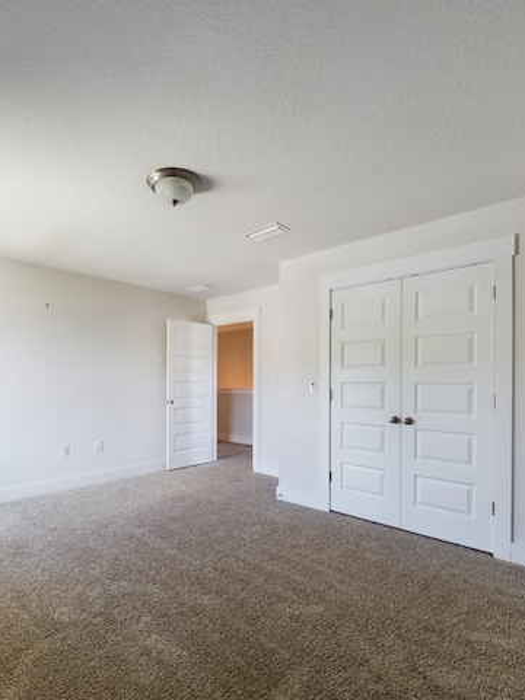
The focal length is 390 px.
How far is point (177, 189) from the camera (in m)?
2.42
